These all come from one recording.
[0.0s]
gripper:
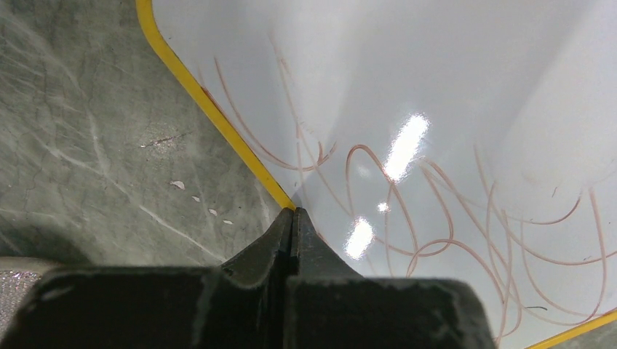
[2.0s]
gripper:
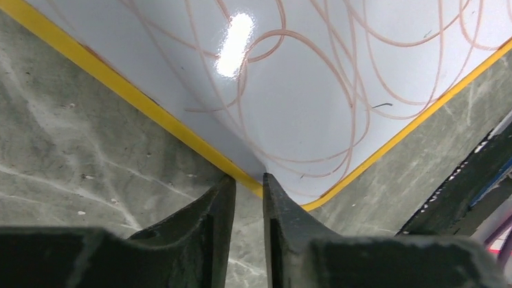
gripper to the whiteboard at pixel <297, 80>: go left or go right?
Should be right.
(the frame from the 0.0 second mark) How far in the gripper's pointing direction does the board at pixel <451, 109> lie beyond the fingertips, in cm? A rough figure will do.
That'd be 3 cm.
